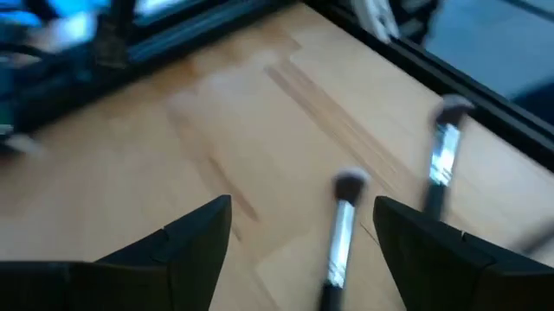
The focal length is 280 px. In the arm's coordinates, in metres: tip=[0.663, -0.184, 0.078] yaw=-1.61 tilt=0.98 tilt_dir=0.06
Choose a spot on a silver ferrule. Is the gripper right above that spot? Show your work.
Silver ferrule: at (343, 231)
Going straight down, the gripper lands at: (314, 263)
Error right in the image: about 0.019 m
Error up in the image: about 0.017 m
Image right, in the arm's axes = (cos(yaw), sin(yaw)) = (cos(-1.61), sin(-1.61)) = (-0.039, -0.999)
Image up, in the arm's axes = (-sin(yaw), cos(yaw)) = (0.999, -0.039)
Move = error right * image right + error up * image up = 0.019 * (-0.039, -0.999) + 0.017 * (0.999, -0.039) = (0.016, -0.020) m
Target = tip + move = (0.663, -0.184) + (0.016, -0.020) = (0.679, -0.204) m
Length of the move = sqrt(0.016^2 + (-0.020)^2) = 0.026 m
Lined up (within 0.02 m)? 0.026 >= 0.02, so no
